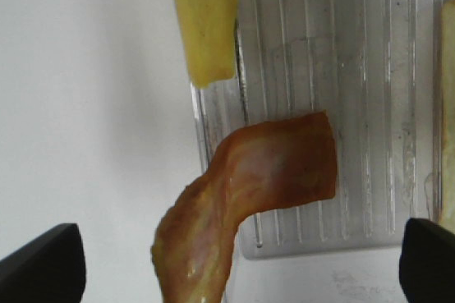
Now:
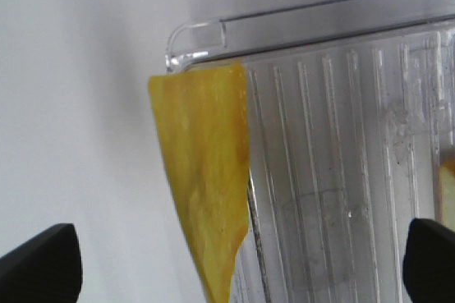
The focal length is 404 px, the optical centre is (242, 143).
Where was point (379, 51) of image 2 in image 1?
out of view
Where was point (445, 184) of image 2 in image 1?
[448, 22]
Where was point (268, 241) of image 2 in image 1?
[253, 93]
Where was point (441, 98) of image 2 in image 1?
out of view
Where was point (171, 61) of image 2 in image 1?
out of view
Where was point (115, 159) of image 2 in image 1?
out of view
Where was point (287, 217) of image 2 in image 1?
[275, 65]
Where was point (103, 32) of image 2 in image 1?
out of view
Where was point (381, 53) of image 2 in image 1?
out of view
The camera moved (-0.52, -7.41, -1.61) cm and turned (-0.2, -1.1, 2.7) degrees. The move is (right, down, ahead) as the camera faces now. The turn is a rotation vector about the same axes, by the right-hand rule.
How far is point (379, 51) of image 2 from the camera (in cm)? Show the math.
Match in image 1: out of view, so can't triangulate
Depth ≈ 18.3 cm
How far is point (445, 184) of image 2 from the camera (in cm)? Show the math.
Match in image 1: (448, 22)
Lens distortion: small
With the camera's turn undone = (448, 22) rotated by (0.2, 1.1, -2.7) degrees = (452, 9)
Shift in y = 9 - 184 = -175 px
Pixels from centre = 9 - 143 = -134 px
Depth = (focal length * move down - pixels from centre * move ahead) / shift = (404 * (-7.41) - (-134) * (-1.61)) / (-175) = (-2993.64 - 215.74) / (-175) = -3209.38 / (-175) = 18.3 cm
